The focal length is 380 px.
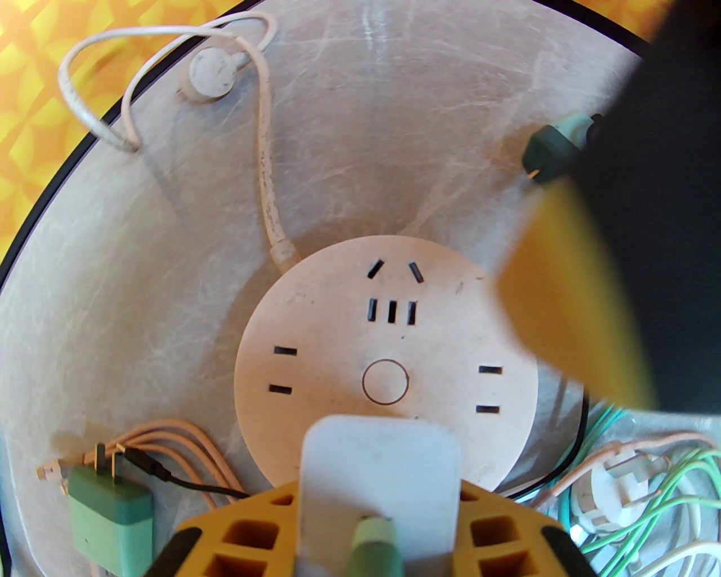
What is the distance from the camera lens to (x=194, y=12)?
0.762ft

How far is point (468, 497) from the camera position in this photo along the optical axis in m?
0.076

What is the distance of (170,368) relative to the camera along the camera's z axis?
15.3 cm

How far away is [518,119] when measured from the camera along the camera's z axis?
17.9cm

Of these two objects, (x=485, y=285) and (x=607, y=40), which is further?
(x=607, y=40)

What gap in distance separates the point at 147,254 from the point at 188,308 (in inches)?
1.74

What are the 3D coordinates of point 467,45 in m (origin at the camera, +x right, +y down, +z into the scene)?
(0.072, -0.175, 0.203)

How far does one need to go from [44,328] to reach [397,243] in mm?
215

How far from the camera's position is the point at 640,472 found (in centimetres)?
11.7

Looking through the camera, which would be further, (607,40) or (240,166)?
(607,40)

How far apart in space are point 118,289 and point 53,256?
0.264 feet

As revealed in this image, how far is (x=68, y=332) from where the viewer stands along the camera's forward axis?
6.45 inches

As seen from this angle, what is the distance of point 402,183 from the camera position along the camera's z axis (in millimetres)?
171

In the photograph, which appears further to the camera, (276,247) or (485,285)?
(276,247)

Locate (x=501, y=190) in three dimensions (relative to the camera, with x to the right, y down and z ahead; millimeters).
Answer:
(67, -54, 166)

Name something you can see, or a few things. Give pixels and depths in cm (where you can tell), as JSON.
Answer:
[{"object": "round white socket", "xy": [388, 360], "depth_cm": 12.1}, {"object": "grey marbled table", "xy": [395, 141], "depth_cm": 17.9}, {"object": "green cable", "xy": [372, 546]}, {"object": "green adapter", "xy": [110, 519], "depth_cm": 10.8}, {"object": "white square plug", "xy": [378, 468], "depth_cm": 6.1}]

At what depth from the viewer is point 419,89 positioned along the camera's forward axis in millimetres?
190

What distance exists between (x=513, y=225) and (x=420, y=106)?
86 millimetres
